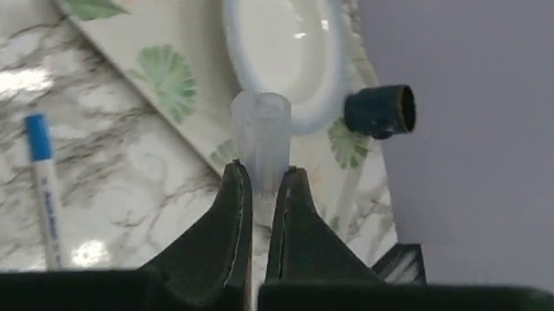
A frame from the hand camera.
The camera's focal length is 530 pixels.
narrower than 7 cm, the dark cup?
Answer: No
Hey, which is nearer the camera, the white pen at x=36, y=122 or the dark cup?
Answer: The white pen
